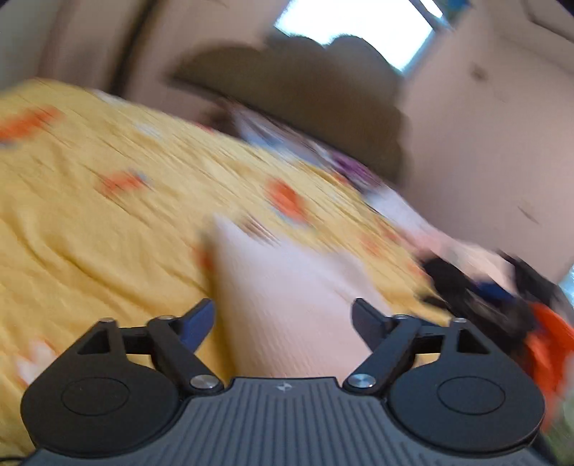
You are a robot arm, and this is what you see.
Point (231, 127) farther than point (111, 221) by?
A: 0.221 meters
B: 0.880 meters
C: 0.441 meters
B
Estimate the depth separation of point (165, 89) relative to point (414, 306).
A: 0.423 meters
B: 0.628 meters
B
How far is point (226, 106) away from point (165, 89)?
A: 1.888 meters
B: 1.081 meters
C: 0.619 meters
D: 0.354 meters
D
